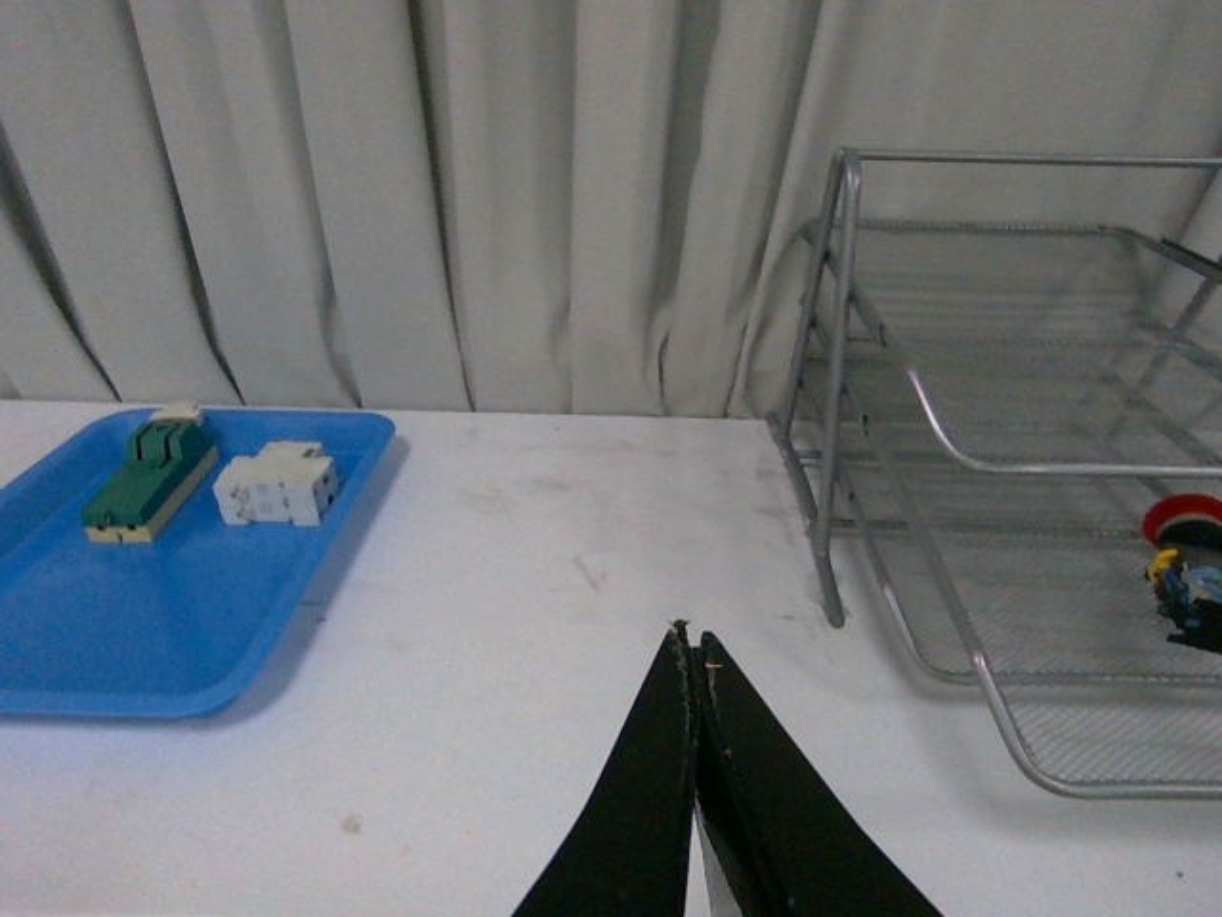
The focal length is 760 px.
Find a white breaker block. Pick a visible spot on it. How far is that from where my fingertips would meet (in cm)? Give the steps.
Where the fingertips would meet: pixel (677, 630), depth: about 10.2 cm
White breaker block: pixel (277, 484), depth: about 55.9 cm
Ahead = object depth - fingertip depth = 55.9 - 10.2 = 45.7 cm
Right of the fingertips: about -25.3 cm
Down from the fingertips: about -1.1 cm
Total distance = sqrt(ahead^2 + right^2 + down^2) = sqrt(45.7^2 + (-25.3)^2 + (-1.1)^2) = 52.2 cm
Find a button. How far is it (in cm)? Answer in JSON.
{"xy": [1188, 566], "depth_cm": 34.6}
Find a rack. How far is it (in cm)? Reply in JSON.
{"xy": [835, 383], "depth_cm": 49.3}
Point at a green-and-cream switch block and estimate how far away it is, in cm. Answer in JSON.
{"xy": [146, 480], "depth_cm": 57.2}
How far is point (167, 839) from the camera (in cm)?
36.2
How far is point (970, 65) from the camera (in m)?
0.531
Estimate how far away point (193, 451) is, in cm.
61.3
